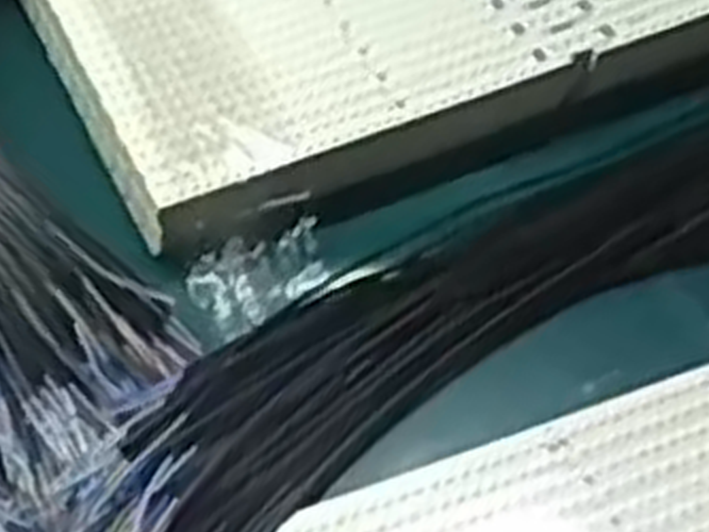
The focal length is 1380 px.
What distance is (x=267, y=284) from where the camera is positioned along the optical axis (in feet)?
1.924

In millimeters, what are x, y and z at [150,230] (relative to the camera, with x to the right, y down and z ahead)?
(-87, -15, 582)

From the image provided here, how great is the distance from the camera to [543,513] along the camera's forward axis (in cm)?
51.8

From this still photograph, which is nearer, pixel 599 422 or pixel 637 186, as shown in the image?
pixel 599 422

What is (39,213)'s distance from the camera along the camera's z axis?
526 mm

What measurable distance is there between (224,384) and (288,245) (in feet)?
0.282

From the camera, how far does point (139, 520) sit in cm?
49.3

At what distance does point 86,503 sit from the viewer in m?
0.493

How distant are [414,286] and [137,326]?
12.7 cm

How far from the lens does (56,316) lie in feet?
1.689

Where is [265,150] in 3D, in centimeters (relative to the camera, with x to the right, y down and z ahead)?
(-3.9, -5.0, 58.6)

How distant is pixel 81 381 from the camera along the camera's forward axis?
1.689 ft

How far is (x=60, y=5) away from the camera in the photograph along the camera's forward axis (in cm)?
62.8

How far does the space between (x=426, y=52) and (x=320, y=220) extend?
91 mm

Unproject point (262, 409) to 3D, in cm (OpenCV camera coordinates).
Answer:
(-3.6, 5.5, 53.1)

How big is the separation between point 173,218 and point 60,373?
0.298 ft

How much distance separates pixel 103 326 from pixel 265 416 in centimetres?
7.1

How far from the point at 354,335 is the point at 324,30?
0.146 metres

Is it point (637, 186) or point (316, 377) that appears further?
point (637, 186)

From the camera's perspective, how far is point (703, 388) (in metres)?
0.559
